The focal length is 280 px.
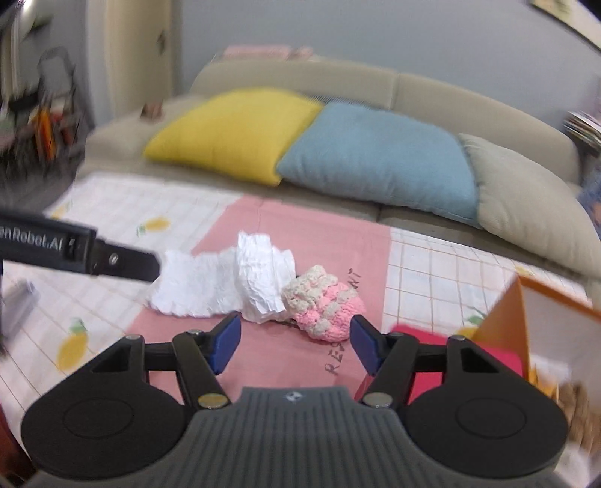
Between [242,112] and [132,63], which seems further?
[132,63]

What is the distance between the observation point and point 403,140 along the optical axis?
0.550 metres

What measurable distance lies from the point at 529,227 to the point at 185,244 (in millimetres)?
628

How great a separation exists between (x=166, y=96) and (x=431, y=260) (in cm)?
302.5

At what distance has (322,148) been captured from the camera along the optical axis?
0.536m

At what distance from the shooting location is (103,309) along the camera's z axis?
1.026 ft

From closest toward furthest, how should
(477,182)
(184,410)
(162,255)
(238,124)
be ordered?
1. (184,410)
2. (162,255)
3. (477,182)
4. (238,124)

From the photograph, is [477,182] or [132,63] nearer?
[477,182]

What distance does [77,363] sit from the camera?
0.244 meters

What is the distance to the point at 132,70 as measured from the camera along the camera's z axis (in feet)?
6.011

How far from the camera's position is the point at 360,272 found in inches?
15.48

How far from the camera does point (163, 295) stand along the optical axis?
322mm

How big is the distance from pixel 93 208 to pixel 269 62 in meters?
1.030

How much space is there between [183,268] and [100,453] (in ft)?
1.178

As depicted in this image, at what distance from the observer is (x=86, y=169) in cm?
74.5

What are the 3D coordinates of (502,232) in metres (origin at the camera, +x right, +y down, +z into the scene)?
(0.393, -0.039, 0.430)

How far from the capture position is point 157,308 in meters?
0.310

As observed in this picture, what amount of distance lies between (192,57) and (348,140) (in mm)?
1361

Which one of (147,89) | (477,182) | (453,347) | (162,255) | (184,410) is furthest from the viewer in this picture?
(147,89)

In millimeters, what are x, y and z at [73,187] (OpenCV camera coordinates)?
(-627, -183, 595)

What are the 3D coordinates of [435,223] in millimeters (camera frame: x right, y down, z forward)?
(280, -59, 518)

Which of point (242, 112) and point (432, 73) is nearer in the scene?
point (242, 112)

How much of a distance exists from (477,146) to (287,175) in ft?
1.630
